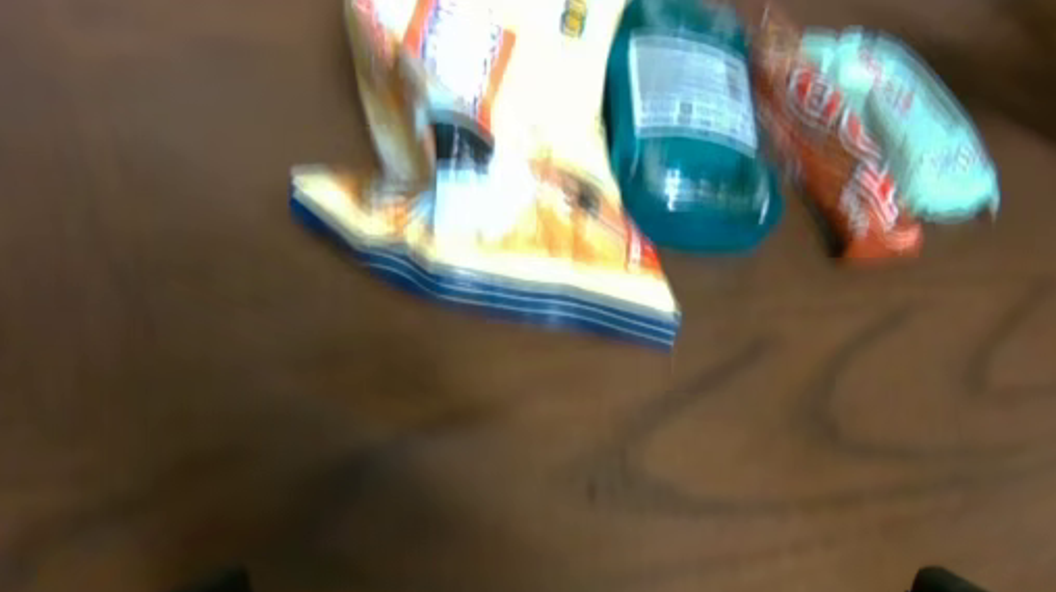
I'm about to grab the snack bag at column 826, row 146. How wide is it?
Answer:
40 mm.
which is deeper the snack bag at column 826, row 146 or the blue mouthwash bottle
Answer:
The snack bag.
